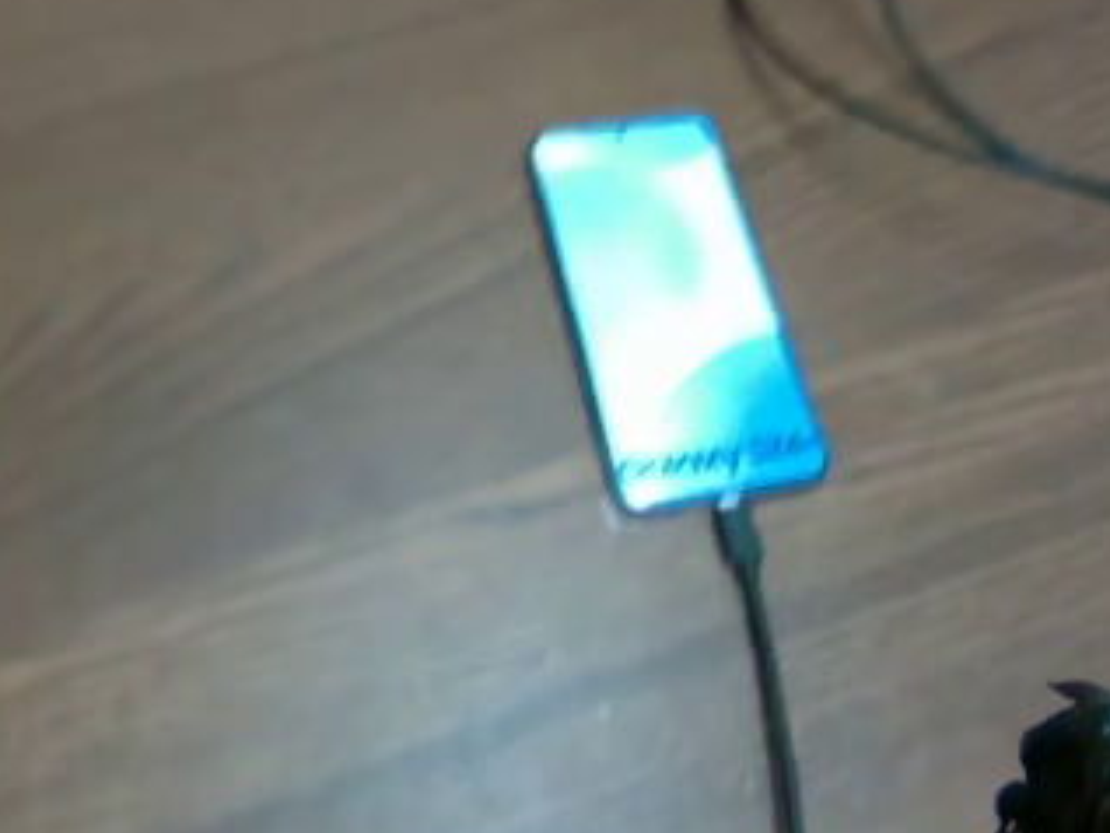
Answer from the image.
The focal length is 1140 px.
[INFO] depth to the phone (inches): 16
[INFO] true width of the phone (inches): 3
